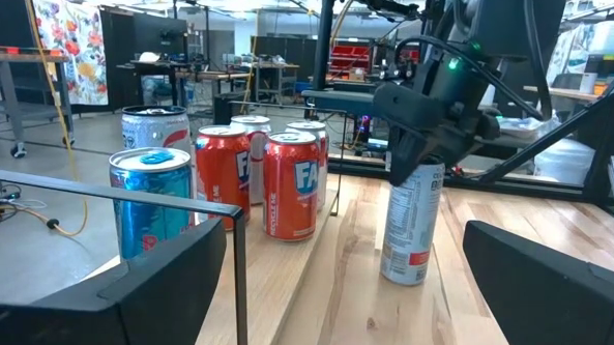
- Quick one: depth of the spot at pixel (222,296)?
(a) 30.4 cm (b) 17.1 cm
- (a)
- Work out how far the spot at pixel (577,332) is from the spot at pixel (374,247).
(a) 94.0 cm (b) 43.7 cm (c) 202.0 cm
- (b)
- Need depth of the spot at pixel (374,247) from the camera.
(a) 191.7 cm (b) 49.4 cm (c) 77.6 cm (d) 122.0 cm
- (b)
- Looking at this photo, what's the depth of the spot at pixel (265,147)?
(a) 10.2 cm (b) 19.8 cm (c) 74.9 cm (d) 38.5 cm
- (d)
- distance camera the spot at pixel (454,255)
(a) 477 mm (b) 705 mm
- (a)
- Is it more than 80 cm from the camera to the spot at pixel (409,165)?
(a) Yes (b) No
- (b)
